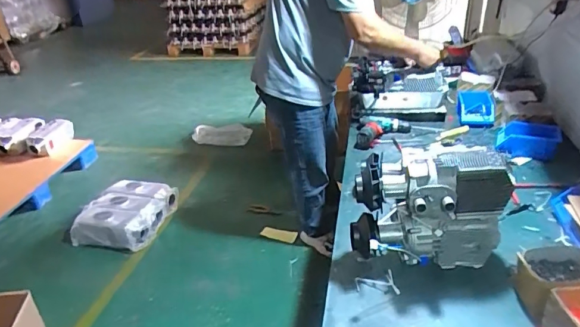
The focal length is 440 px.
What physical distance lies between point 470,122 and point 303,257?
986mm

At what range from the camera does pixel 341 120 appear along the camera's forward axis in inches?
113.91

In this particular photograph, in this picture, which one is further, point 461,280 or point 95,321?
point 95,321

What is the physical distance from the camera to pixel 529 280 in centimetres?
91.0

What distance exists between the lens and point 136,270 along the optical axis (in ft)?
6.874

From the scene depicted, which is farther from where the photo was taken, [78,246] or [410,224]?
[78,246]

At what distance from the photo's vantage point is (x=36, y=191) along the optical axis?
251.1 cm

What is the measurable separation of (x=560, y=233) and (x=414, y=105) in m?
0.724

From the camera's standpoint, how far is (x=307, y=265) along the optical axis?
6.822 ft

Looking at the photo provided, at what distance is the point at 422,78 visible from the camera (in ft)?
5.570

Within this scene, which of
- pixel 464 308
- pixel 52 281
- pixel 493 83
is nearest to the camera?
pixel 464 308

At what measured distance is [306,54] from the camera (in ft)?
5.135

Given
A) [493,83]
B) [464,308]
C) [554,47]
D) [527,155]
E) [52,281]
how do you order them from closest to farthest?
[464,308]
[527,155]
[554,47]
[493,83]
[52,281]

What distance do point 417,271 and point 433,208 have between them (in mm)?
194

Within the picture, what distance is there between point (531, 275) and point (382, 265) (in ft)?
1.037

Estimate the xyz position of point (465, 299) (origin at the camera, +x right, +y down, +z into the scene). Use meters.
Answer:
(0.375, 0.291, 0.949)

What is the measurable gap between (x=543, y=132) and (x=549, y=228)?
1.282ft

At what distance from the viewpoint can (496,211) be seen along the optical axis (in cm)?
97.0

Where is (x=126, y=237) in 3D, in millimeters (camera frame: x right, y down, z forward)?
(-796, 361, 2163)

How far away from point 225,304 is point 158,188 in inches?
31.79

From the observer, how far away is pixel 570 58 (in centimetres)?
151.1

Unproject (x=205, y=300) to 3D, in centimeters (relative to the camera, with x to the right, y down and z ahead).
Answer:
(-36.2, 58.7, 190.7)

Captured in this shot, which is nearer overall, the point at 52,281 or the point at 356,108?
the point at 356,108
